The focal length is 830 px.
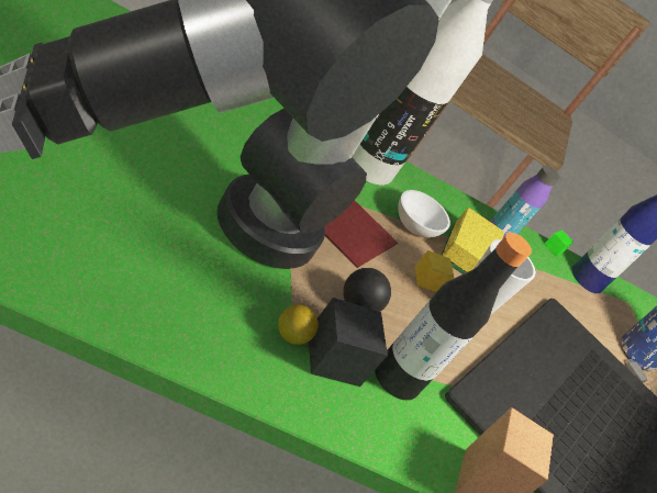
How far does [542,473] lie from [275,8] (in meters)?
0.566

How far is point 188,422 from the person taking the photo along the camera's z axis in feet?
5.944

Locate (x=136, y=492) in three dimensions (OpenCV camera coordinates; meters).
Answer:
(-0.377, 0.484, 1.641)

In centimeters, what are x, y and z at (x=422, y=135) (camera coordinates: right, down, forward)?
(13.1, -15.5, 116.5)

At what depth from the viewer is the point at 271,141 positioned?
0.917 m

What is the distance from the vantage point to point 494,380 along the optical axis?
3.307 ft

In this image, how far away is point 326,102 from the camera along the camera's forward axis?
18.14 inches

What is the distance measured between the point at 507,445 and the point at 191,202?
1.477 ft

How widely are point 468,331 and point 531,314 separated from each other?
34.7 centimetres

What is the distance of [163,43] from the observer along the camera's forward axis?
463 millimetres

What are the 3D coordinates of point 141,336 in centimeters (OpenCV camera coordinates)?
(-18.2, 8.8, 81.4)

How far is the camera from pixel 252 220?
959 mm

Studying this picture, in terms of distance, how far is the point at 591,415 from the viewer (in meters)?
1.051

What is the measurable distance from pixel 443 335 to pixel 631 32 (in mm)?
2098

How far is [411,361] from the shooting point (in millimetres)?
890

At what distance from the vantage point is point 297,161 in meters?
0.905
